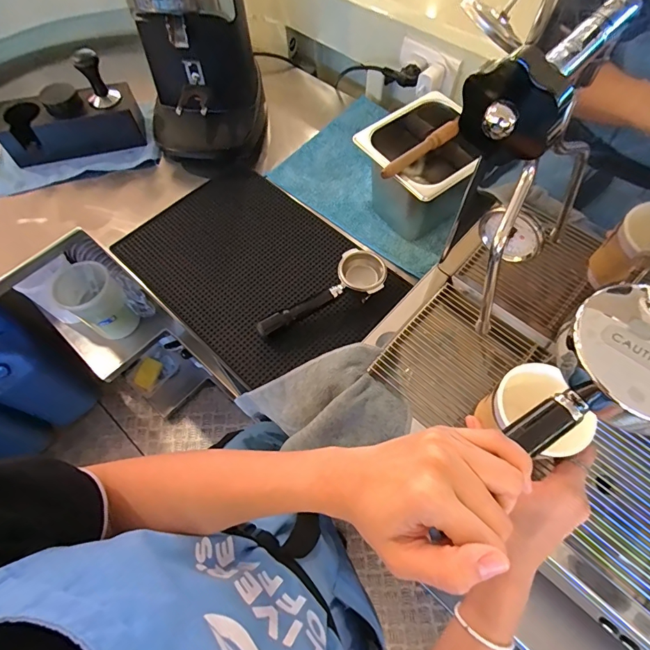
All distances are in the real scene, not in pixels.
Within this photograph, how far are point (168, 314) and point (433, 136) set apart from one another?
78.0 cm

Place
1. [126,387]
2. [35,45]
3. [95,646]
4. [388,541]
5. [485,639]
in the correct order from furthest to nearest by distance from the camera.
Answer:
[126,387], [35,45], [485,639], [388,541], [95,646]

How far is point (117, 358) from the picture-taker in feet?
3.399

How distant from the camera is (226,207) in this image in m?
0.750

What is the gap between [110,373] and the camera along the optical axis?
1.025 m

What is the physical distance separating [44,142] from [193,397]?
35.21 inches

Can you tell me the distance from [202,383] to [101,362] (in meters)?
0.407

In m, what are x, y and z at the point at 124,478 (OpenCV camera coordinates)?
(-0.168, 0.128, 0.330)

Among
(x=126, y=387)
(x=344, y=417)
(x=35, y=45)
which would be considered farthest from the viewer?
(x=126, y=387)

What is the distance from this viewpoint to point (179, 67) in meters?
0.675

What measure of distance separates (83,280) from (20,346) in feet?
1.282

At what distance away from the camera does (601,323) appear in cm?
24.5

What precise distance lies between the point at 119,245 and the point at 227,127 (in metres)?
0.286

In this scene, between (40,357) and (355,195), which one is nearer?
(355,195)

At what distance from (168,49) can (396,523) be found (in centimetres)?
76.9

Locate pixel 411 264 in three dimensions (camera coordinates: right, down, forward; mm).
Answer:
(143, -99, 649)

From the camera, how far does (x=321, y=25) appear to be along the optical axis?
85.5 centimetres

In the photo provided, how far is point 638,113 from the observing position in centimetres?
43.1

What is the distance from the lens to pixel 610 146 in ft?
1.901

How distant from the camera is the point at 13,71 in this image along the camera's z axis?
86.3 cm

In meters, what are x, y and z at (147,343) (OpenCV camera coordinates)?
(-0.468, 0.049, 1.040)

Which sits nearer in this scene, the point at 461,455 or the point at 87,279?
the point at 461,455
